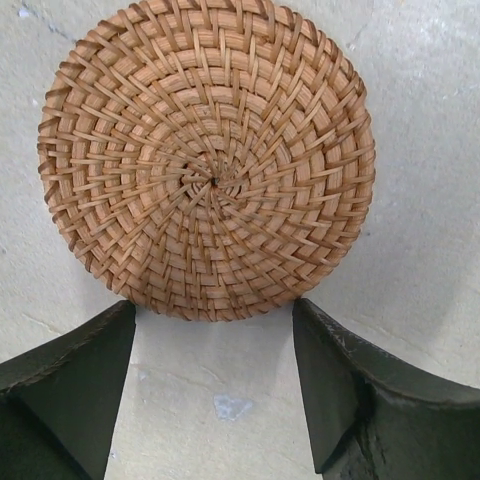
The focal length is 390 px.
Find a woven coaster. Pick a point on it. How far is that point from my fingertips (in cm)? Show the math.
Where the fingertips would meet: at (213, 308), depth ≈ 14.8 cm
Woven coaster: at (206, 144), depth ≈ 12.2 cm
Ahead = object depth - fingertip depth = 12.2 - 14.8 = -2.6 cm
Right of the fingertips ≈ -0.1 cm
Down from the fingertips ≈ -5.6 cm
Total distance = √(ahead² + right² + down²) = √((-2.6)² + (-0.1)² + (-5.6)²) = 6.2 cm
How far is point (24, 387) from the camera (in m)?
0.069
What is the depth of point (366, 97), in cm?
11.9
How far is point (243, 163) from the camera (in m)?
0.124
